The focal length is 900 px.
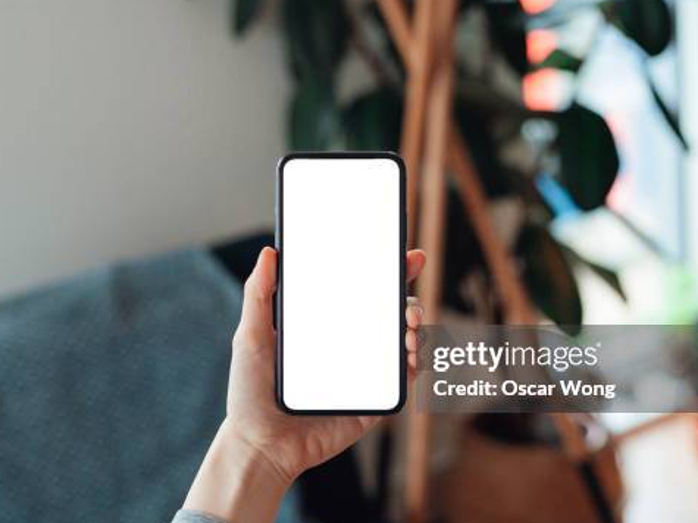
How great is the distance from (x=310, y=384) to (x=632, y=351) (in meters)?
0.80

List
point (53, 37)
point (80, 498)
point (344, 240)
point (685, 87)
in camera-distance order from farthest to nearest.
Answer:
point (685, 87), point (53, 37), point (80, 498), point (344, 240)

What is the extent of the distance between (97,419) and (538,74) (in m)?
0.72

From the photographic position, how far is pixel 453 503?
1.40 meters

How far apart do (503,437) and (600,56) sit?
89 centimetres

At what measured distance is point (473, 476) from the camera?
1364 millimetres

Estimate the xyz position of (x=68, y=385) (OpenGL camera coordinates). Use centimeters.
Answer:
(-28, -12, -89)

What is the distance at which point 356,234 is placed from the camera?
444mm

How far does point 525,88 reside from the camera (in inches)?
50.9

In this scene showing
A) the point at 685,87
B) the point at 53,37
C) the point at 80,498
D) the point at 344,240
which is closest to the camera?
the point at 344,240

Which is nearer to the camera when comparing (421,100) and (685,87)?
(421,100)

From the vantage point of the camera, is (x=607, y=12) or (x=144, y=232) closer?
(x=607, y=12)

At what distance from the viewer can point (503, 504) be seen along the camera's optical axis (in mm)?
1335

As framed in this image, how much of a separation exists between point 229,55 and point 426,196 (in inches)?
12.9

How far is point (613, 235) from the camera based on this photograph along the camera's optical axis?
79.4 inches

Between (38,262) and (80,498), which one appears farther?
(38,262)

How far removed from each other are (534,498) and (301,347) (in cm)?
94

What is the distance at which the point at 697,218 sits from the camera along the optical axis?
2.14m

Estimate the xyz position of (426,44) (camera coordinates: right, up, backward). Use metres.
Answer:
(0.09, 0.26, -1.09)

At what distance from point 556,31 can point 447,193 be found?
26 centimetres

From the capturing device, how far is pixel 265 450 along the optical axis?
0.48 meters

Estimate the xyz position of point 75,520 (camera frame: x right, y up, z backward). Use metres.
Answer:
(-0.26, -0.24, -0.84)

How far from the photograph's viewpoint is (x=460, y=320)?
1.46 meters
